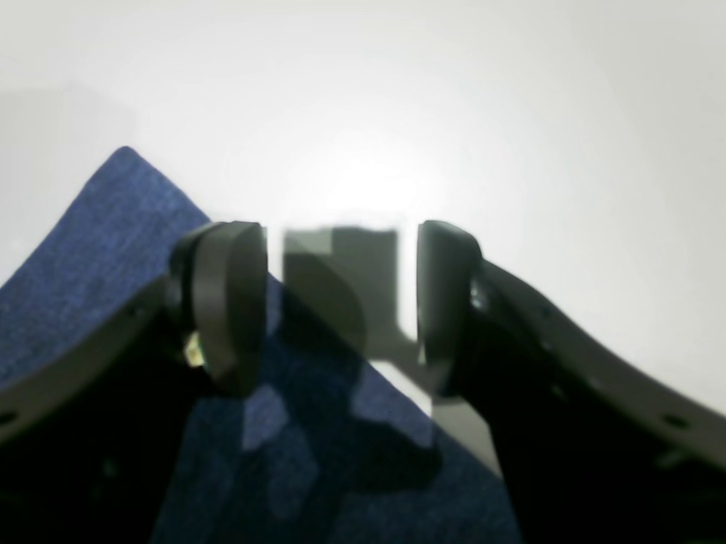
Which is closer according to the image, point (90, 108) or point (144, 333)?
point (144, 333)

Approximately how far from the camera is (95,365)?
0.204 feet

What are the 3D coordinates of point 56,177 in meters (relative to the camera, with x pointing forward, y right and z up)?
(0.105, -0.079, 0.024)

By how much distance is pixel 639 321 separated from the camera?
107mm

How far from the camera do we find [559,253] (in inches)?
4.14

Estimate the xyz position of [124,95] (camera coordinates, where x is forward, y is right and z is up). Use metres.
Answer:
(0.103, -0.059, 0.044)

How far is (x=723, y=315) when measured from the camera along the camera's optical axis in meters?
0.107

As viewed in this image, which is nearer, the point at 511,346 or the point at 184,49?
the point at 511,346

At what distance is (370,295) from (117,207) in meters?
0.067

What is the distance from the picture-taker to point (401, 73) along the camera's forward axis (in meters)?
0.101

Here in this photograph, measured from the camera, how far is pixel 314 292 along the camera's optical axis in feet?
0.353

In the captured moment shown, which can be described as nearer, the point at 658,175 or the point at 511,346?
the point at 511,346

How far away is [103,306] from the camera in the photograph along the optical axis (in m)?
0.108

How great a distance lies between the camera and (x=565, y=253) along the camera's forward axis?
105mm

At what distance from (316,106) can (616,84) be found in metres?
0.073

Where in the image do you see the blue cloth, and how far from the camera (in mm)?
[66,288], 107 mm

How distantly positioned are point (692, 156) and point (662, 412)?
0.081 meters

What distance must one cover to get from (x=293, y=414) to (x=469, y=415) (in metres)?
0.047
